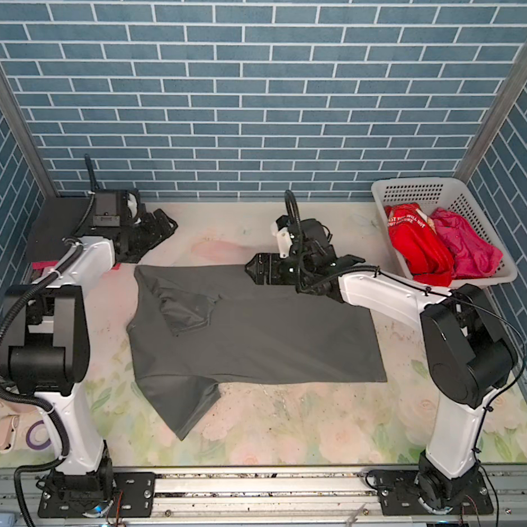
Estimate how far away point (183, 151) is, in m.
1.141
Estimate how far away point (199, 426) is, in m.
0.826
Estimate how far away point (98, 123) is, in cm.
106.9
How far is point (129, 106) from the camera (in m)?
1.029
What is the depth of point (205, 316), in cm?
97.4
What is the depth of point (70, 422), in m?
0.572
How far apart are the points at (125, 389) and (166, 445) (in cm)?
14.9
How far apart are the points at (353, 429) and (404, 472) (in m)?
0.110
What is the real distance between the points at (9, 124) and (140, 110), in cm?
32.7
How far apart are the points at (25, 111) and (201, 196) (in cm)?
51.7
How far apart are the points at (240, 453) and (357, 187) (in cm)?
80.2
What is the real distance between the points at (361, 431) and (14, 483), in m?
0.639
